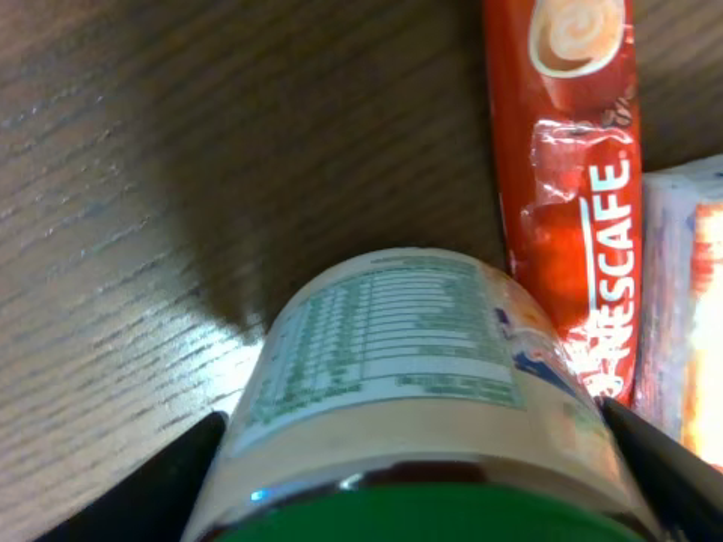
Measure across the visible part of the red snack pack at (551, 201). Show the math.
True size ≈ 2.6 cm
Edge pixels: (502, 205), (639, 196)
Size in pixels = sqrt((639 - 502)^2 + (205 - 196)^2) = 137 px
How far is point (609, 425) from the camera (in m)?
0.077
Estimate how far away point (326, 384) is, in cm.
6.8
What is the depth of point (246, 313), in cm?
10.9
